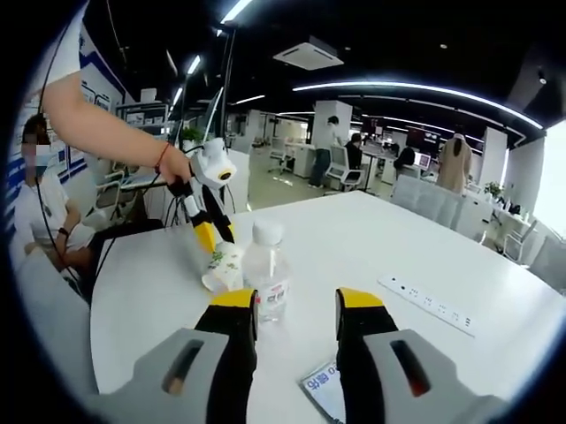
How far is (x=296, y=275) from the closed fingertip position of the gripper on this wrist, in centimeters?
25.6

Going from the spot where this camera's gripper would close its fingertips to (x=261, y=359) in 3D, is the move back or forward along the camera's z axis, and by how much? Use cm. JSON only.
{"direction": "forward", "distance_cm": 5.9}

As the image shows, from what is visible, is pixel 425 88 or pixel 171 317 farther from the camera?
pixel 425 88

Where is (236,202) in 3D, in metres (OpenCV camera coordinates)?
(-0.654, -0.035, 2.096)

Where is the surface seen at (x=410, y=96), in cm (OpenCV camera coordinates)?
(316.2, -293.5, 364.0)

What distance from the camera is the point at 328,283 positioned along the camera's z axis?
350mm

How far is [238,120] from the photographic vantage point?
15.953 ft

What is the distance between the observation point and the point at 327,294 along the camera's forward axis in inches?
12.62

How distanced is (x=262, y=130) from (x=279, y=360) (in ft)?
17.815

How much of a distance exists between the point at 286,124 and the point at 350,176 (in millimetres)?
2984

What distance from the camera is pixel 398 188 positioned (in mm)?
966

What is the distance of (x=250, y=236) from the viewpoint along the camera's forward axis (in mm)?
487

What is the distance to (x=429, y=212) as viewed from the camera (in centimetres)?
82.6

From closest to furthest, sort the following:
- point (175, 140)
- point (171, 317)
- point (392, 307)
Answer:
point (171, 317) → point (392, 307) → point (175, 140)

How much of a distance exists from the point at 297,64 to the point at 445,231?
361.2 centimetres

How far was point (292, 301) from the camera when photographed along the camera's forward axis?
11.75 inches

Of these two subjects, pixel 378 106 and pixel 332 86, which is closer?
pixel 332 86

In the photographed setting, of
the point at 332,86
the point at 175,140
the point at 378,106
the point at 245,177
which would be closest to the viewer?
the point at 175,140

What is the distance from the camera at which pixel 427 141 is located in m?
2.417

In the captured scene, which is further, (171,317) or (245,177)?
(245,177)

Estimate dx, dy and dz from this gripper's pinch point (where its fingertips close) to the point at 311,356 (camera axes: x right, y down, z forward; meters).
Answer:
(0.015, 0.158, 0.071)

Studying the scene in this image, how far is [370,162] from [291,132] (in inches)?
99.74

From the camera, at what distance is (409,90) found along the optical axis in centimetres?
326.4

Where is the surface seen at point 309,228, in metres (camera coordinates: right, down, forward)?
(0.049, 0.069, 0.567)

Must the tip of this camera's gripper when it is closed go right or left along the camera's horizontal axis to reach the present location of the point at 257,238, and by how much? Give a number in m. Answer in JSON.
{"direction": "left", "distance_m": 0.048}

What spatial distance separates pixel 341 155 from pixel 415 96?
3327 millimetres

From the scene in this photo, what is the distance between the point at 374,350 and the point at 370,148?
3660mm
